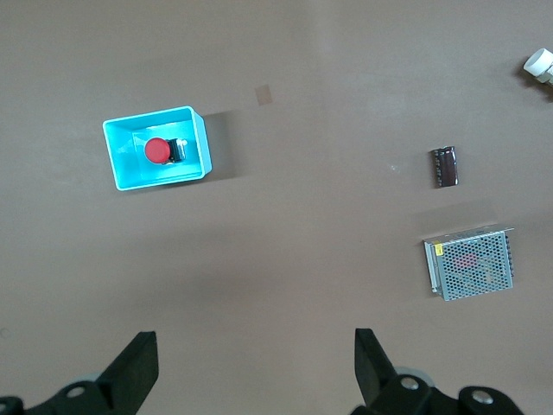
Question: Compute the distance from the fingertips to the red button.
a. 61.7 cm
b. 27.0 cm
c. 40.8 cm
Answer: c. 40.8 cm

